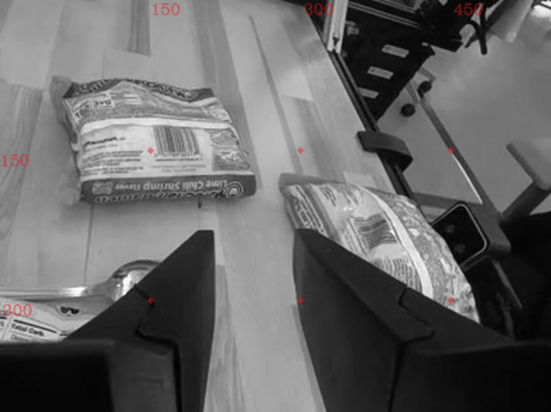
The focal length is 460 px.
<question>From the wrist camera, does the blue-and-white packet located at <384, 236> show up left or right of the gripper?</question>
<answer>Right for the blue-and-white packet located at <384, 236>.</answer>
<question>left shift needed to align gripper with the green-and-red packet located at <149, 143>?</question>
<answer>Yes</answer>
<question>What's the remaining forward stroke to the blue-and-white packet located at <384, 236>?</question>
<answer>It's 0.182 meters.</answer>
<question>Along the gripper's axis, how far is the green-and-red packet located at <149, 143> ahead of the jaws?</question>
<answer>0.192 meters more.</answer>
